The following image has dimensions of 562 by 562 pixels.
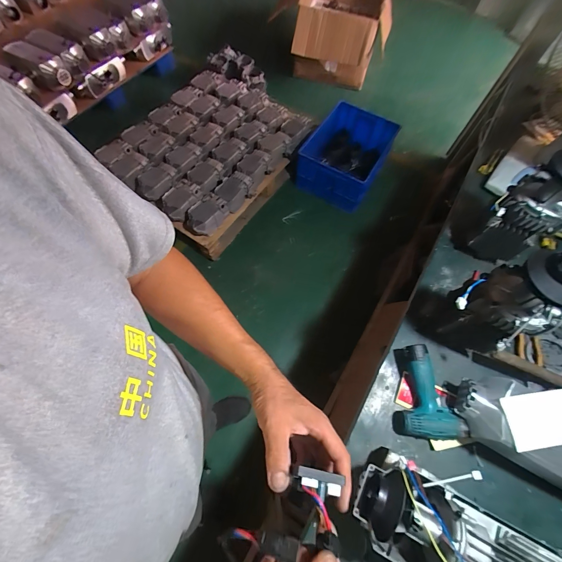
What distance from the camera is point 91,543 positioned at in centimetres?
17.5

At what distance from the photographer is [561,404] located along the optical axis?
61.0 centimetres

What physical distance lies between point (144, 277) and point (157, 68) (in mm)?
2446

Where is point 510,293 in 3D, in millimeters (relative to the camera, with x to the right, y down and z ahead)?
(449, 25, 571)

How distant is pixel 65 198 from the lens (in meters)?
0.198

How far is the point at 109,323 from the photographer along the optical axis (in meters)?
0.220

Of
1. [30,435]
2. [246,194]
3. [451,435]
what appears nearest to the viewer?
[30,435]

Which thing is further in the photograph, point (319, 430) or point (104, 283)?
point (319, 430)

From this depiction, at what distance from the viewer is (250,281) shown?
1.562 m

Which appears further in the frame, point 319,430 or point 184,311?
point 184,311

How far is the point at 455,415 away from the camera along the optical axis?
0.644 metres

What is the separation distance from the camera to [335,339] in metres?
1.392

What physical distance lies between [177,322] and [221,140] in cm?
158.1

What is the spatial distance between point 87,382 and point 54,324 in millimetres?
43

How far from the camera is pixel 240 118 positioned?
5.959 ft

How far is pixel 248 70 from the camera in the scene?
83.01 inches

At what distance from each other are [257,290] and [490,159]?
3.611ft

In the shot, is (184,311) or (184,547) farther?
(184,547)

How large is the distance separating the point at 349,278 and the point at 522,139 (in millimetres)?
868

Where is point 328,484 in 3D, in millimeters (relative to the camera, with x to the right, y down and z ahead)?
(49, 209, 301)

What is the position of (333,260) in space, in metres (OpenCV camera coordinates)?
(0.292, -0.114, 1.617)

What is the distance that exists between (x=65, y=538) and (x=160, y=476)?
12.4 cm

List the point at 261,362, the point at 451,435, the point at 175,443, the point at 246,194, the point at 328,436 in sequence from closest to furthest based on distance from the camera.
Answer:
the point at 175,443, the point at 328,436, the point at 261,362, the point at 451,435, the point at 246,194
